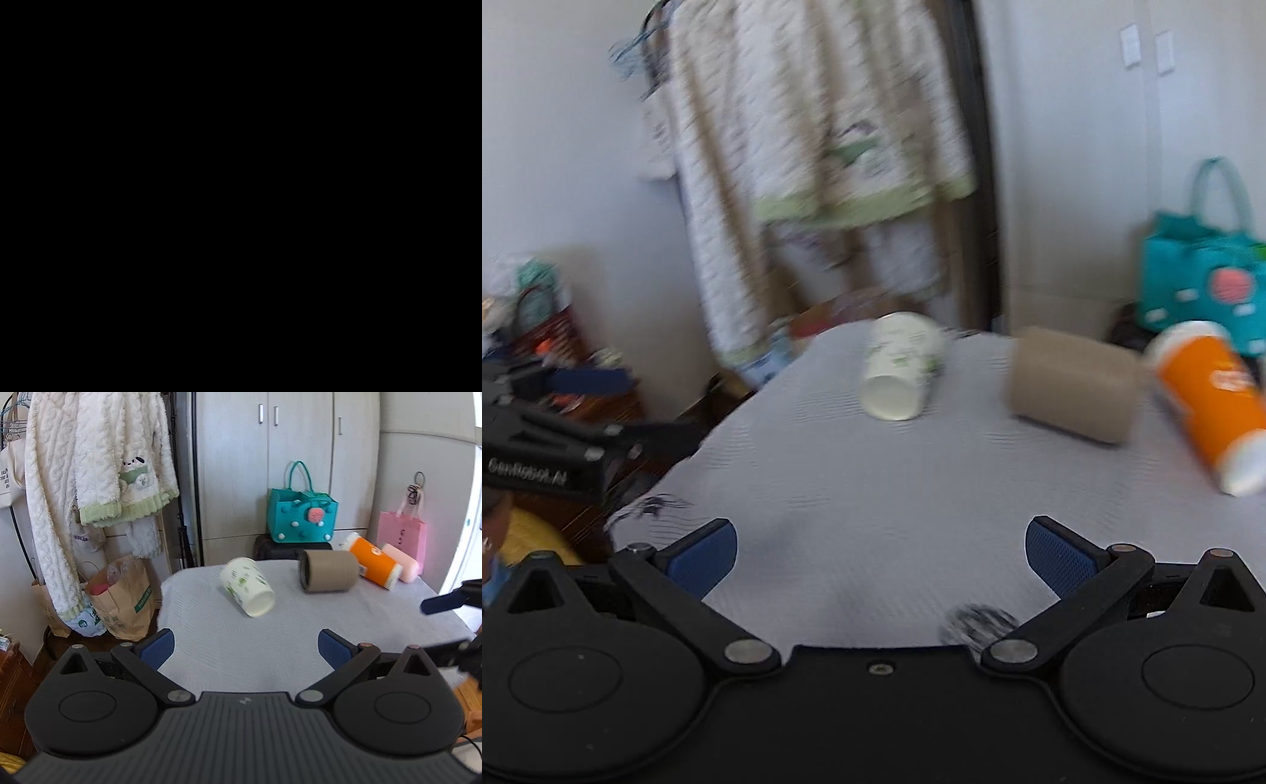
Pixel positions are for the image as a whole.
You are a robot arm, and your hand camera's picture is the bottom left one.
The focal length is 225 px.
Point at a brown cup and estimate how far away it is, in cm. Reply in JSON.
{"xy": [328, 574], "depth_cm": 36.3}
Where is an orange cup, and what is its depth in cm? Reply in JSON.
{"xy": [373, 562], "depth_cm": 40.3}
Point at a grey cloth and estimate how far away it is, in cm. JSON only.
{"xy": [241, 639], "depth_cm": 30.7}
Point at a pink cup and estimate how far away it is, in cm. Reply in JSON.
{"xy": [405, 566], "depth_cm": 40.9}
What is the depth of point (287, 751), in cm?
3.9
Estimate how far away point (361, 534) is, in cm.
125.3
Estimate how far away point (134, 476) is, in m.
0.55
